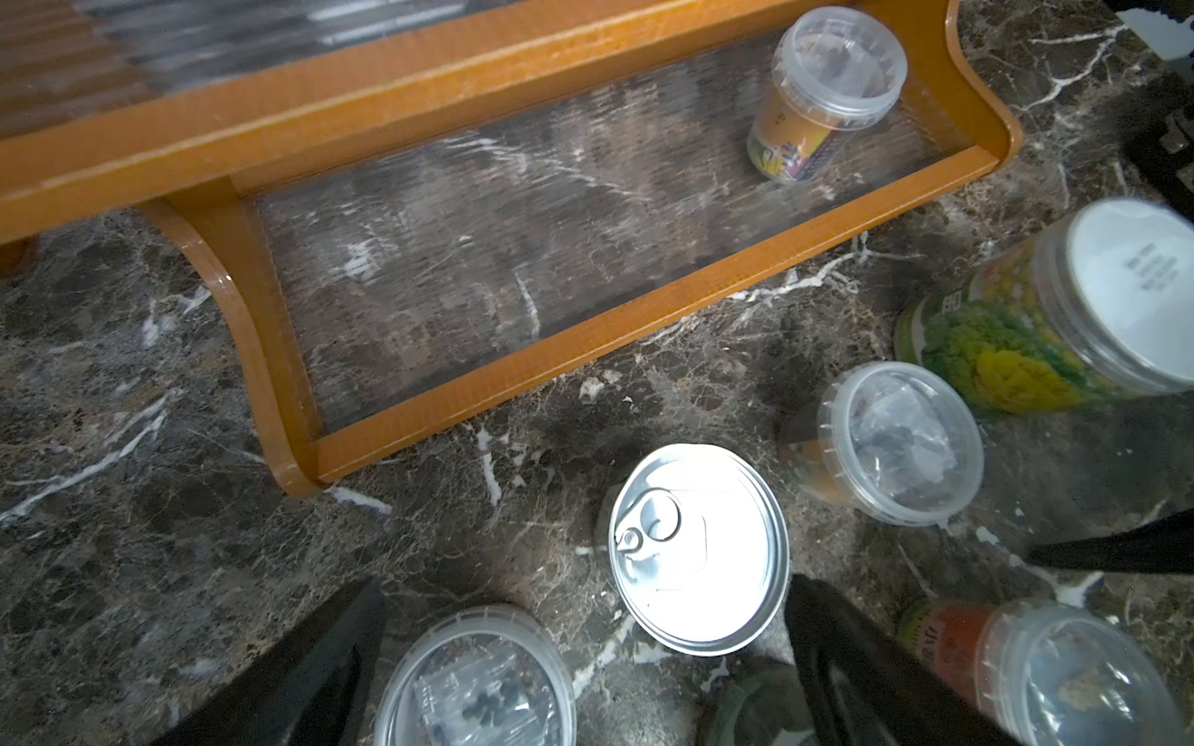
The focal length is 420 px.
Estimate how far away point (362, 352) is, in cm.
23.9
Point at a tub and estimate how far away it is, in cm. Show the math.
Location: (477, 684)
Endpoints: (391, 674), (569, 674)
Apparent size = 569 − 391 = 178 px
Physical size ≈ 6.2 cm
Distance from the camera = focal length × physical size / apparent size = 420 × 6.2 / 178 = 14.6 cm
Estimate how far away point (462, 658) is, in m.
0.15
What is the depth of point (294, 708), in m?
0.07
